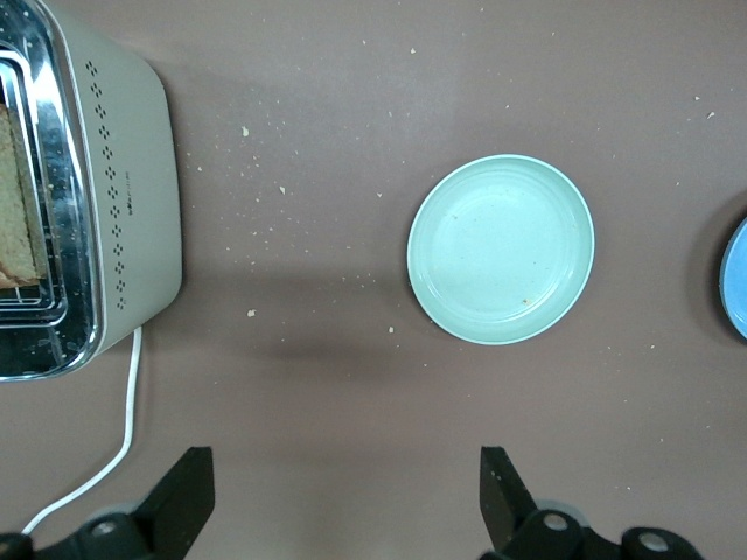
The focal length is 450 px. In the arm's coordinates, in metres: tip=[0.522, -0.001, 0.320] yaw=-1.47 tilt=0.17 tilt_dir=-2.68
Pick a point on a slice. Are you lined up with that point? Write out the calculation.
Slice: pixel (19, 273)
Spot straight below the gripper: (348, 268)
Offset right in the picture ≈ -0.190 m
Offset up in the picture ≈ 0.047 m
Picture right, in the arm's axes = (cos(yaw), sin(yaw)) = (cos(-1.47), sin(-1.47)) = (0.101, -0.995)
Picture up, in the arm's axes = (-sin(yaw), cos(yaw)) = (0.995, 0.101)
Move = offset right × picture right + offset up × picture up = -0.190 × (0.101, -0.995) + 0.047 × (0.995, 0.101) = (0.028, 0.194) m
Goal = tip + move = (0.522, -0.001) + (0.028, 0.194) = (0.550, 0.193) m
Distance to move = √(0.028² + 0.194²) = 0.196 m
Lined up (within 0.02 m)? 0.196 ≥ 0.02, so no
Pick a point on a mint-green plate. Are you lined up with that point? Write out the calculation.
Mint-green plate: pixel (502, 242)
Spot straight below the gripper: (348, 268)
Offset right in the picture ≈ 0.165 m
Offset up in the picture ≈ 0.023 m
Picture right, in the arm's axes = (cos(yaw), sin(yaw)) = (cos(-1.47), sin(-1.47)) = (0.101, -0.995)
Picture up, in the arm's axes = (-sin(yaw), cos(yaw)) = (0.995, 0.101)
Move = offset right × picture right + offset up × picture up = 0.165 × (0.101, -0.995) + 0.023 × (0.995, 0.101) = (0.040, -0.162) m
Goal = tip + move = (0.522, -0.001) + (0.040, -0.162) = (0.562, -0.163) m
Distance to move = √(0.040² + (-0.162)²) = 0.167 m
Lined up (within 0.02 m)? 0.167 ≥ 0.02, so no
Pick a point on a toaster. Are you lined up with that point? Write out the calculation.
Toaster: pixel (86, 111)
Spot straight below the gripper: (348, 268)
Offset right in the picture ≈ -0.157 m
Offset up in the picture ≈ 0.140 m
Picture right, in the arm's axes = (cos(yaw), sin(yaw)) = (cos(-1.47), sin(-1.47)) = (0.101, -0.995)
Picture up, in the arm's axes = (-sin(yaw), cos(yaw)) = (0.995, 0.101)
Move = offset right × picture right + offset up × picture up = -0.157 × (0.101, -0.995) + 0.140 × (0.995, 0.101) = (0.123, 0.170) m
Goal = tip + move = (0.522, -0.001) + (0.123, 0.170) = (0.645, 0.169) m
Distance to move = √(0.123² + 0.170²) = 0.210 m
Lined up (within 0.02 m)? 0.210 ≥ 0.02, so no
